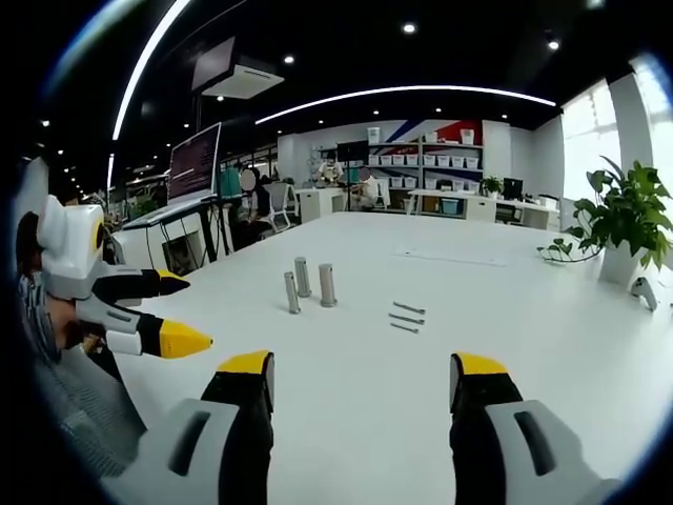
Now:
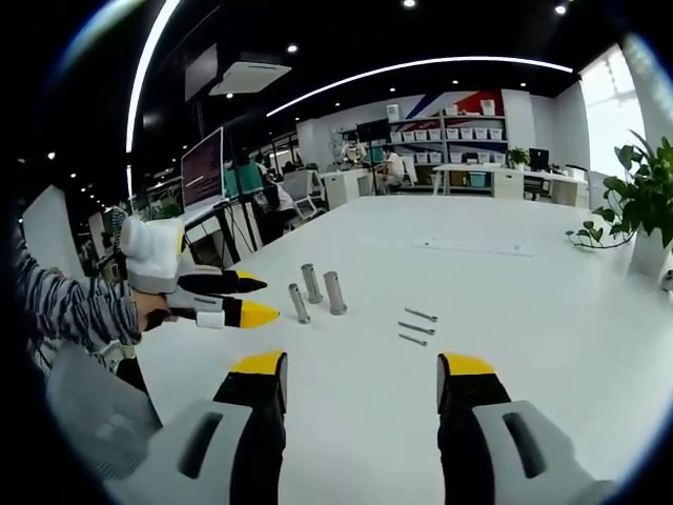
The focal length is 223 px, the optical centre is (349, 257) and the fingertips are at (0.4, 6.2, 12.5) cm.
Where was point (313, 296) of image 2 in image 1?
[303, 290]
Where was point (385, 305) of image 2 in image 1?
[374, 300]
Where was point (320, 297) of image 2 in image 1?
[309, 291]
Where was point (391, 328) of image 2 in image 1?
[382, 319]
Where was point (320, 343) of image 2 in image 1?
[310, 333]
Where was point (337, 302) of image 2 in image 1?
[328, 294]
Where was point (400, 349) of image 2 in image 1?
[392, 337]
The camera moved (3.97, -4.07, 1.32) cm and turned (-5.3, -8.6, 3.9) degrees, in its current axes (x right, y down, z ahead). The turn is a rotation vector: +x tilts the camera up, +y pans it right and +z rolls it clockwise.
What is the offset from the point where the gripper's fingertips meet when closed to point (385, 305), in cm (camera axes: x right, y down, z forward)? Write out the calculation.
Match in image 1: (374, 300)
Lens distortion: small
Corrected for the turn = (374, 300) rotated by (5.3, 8.6, -3.9) degrees = (410, 277)
Parallax in y = 277 − 305 = -28 px
Pixels from centre = 277 − 257 = 20 px
Depth = (focal length × move down − pixels from centre × move ahead) ÷ parallax = (223 × (-4.07) − 20 × 1.32) ÷ (-28) = (-907.61 − 26.4) ÷ (-28) = -934.01 ÷ (-28) = 33.4 cm
Right of the camera ≈ 5.4 cm
Down from the camera ≈ 7.4 cm
From the fingertips = (right, down, depth) − fingertips = (5.4, 7.4, 33.4) − (0.4, 6.2, 12.5) = (5.0, 1.2, 20.9) cm
Between the fingers? no
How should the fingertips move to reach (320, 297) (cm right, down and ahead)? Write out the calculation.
Match in image 1: (309, 291)
Lens distortion: small
Corrected for the turn = (309, 291) rotated by (5.3, 8.6, -3.9) degrees = (345, 271)
Parallax in y = 271 − 297 = -26 px
Pixels from centre = 271 − 257 = 14 px
Depth = (focal length × move down − pixels from centre × move ahead) ÷ parallax = (223 × (-4.07) − 14 × 1.32) ÷ (-26) = (-907.61 − 18.48) ÷ (-26) = -926.09 ÷ (-26) = 35.6 cm
Right of the camera ≈ -4.8 cm
Down from the camera ≈ 6.5 cm
From the fingertips = (right, down, depth) − fingertips = (-4.8, 6.5, 35.6) − (0.4, 6.2, 12.5) = (-5.2, 0.3, 23.1) cm
Between the fingers? no
